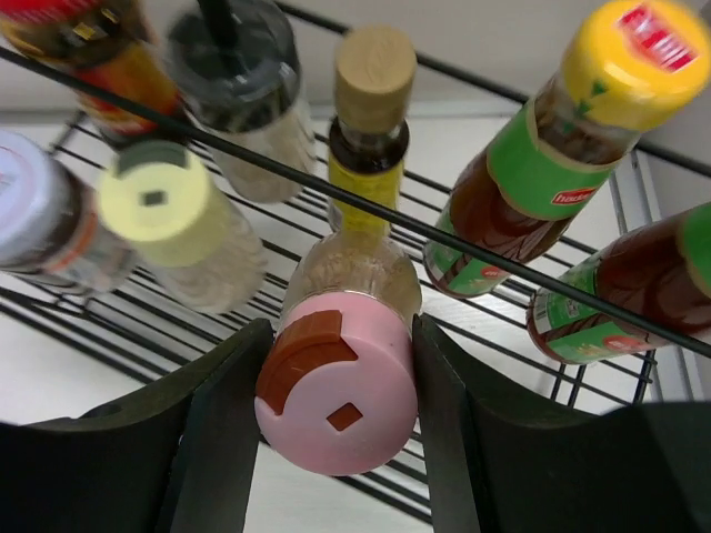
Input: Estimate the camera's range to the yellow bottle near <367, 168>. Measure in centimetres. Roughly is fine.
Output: The yellow bottle near <367, 168> sits about 19 centimetres away.
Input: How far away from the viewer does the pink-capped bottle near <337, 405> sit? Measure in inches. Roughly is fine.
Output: It's roughly 5 inches from the lens.
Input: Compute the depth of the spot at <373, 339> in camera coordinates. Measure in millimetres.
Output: Roughly 115 millimetres from the viewpoint.
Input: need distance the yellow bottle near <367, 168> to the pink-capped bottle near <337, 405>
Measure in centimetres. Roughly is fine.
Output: Somewhere around 11 centimetres.
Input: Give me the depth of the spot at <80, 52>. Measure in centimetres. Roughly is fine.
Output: Around 20 centimetres.
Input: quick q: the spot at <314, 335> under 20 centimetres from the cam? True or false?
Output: true
